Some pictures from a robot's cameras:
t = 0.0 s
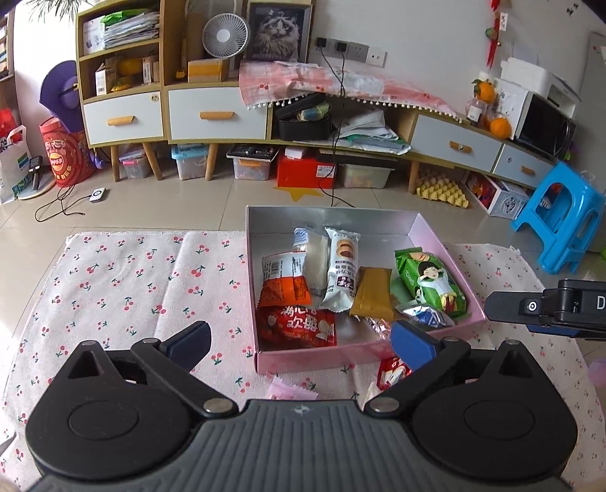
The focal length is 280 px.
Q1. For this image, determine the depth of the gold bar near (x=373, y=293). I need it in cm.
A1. ~27.8 cm

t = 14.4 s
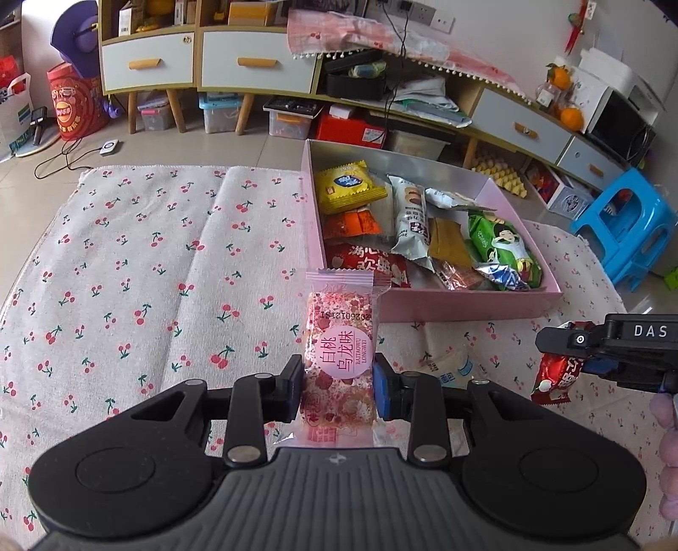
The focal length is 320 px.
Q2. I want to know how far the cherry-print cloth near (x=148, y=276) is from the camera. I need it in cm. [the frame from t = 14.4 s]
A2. ~22.8 cm

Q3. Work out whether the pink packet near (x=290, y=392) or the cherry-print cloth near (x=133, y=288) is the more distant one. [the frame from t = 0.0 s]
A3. the cherry-print cloth

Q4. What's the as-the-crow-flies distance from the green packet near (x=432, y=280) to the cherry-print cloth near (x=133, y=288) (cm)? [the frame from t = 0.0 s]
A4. ~34.1 cm

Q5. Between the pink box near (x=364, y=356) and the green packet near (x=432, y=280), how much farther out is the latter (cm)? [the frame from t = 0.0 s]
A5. ~5.0 cm

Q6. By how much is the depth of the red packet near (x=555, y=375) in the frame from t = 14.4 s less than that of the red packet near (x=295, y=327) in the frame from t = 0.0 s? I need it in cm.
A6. 7.0 cm

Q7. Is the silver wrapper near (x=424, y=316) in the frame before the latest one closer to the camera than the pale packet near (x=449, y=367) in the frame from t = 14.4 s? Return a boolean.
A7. false

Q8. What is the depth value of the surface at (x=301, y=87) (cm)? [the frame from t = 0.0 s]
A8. ~82.2 cm

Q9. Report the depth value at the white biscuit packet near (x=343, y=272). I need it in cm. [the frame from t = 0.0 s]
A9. ~29.7 cm

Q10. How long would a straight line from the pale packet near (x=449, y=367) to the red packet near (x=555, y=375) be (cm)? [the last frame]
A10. ~8.1 cm

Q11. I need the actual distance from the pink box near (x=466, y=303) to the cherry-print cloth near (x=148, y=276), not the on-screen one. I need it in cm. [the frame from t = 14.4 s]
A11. ~26.1 cm

